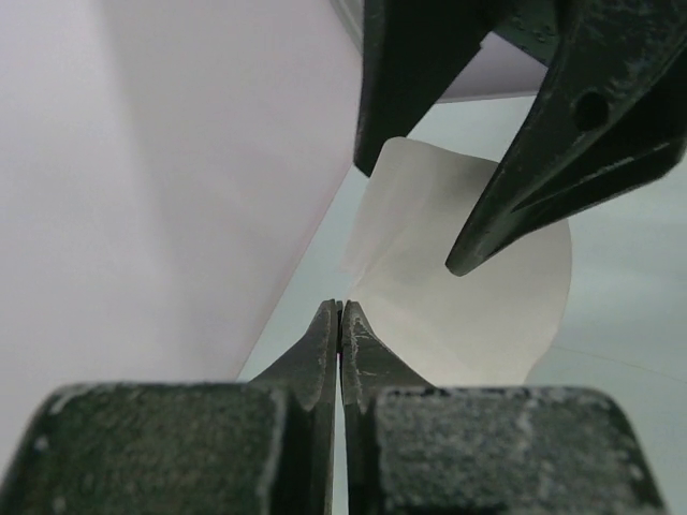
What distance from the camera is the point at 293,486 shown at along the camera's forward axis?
47mm

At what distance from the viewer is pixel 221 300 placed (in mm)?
701

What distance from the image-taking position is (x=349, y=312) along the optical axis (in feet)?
0.435

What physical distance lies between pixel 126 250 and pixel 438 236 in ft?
1.776

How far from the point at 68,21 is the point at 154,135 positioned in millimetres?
153

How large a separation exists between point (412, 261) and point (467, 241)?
0.027 m

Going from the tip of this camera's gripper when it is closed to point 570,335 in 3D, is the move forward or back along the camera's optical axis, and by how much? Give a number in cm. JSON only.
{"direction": "forward", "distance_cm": 35.0}

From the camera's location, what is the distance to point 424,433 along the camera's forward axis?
0.032 metres

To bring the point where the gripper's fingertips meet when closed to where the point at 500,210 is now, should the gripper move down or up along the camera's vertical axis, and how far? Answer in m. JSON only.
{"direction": "up", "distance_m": 0.033}

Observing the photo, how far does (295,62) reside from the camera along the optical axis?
2.461 ft

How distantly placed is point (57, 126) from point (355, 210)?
18.79 inches

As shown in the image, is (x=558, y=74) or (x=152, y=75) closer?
(x=558, y=74)

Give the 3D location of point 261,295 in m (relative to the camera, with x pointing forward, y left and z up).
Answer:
(0.762, 0.156, -0.063)

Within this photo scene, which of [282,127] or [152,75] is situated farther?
[282,127]

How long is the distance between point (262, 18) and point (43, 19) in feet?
1.054

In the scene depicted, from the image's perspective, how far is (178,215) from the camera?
0.624 meters

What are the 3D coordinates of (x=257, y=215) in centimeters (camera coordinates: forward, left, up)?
(73.0, 15.7, 7.9)

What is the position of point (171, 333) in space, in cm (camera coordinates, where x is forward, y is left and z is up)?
(64.1, 27.0, -11.1)

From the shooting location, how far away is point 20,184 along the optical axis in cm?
47.8

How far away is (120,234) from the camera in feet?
1.858

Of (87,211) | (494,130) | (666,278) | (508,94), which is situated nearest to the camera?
(666,278)

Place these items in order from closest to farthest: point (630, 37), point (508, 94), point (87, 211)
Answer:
point (630, 37)
point (87, 211)
point (508, 94)

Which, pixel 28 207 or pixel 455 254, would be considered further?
pixel 28 207

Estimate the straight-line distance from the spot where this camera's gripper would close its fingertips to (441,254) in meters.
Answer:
0.043

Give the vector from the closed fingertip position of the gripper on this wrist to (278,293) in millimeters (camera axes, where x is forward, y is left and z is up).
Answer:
(644, 128, -44)

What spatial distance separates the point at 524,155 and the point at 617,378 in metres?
0.448

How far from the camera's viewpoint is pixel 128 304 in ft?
1.924
